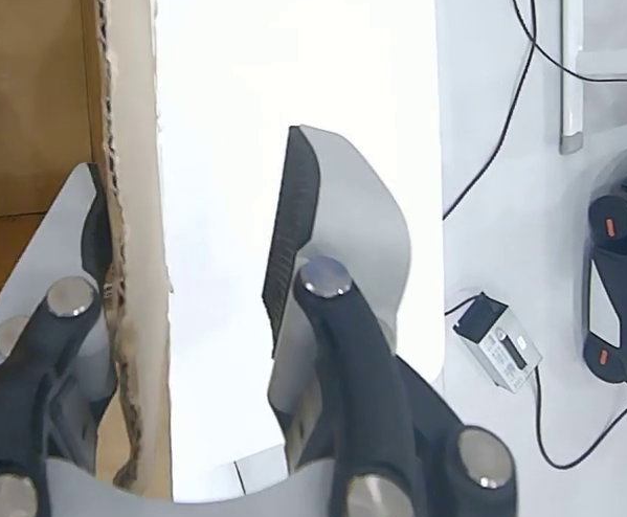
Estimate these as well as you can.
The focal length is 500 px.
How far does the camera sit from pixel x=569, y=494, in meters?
It's about 1.675 m away.

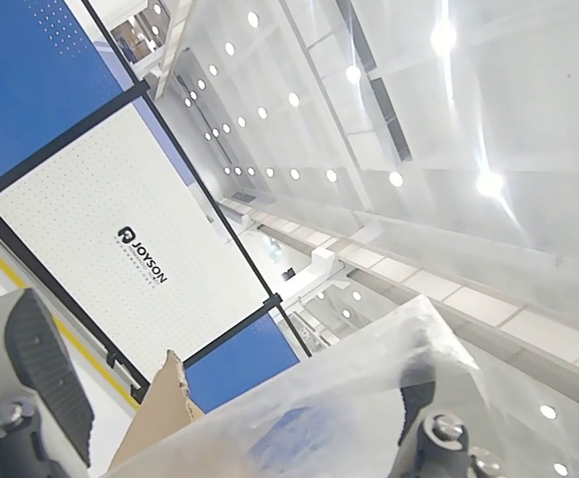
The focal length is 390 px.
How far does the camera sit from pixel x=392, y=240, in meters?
It's about 12.068 m away.

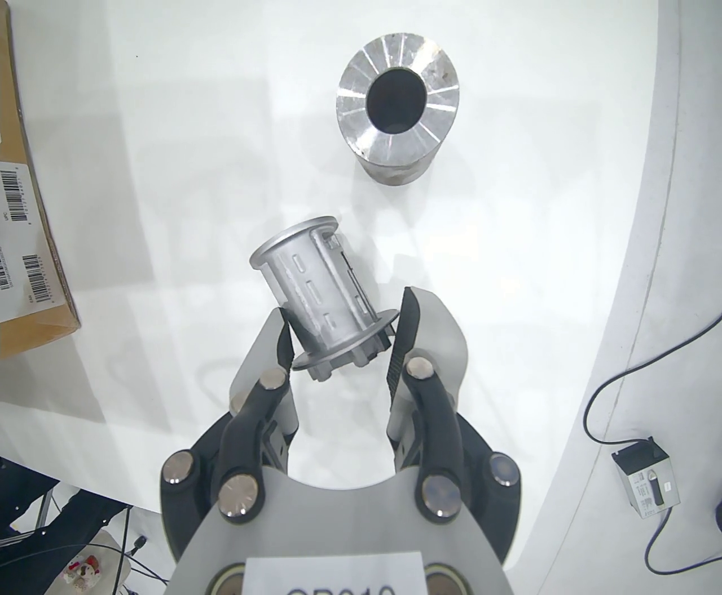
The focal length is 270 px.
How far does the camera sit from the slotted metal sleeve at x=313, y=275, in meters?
It's about 0.109 m away.

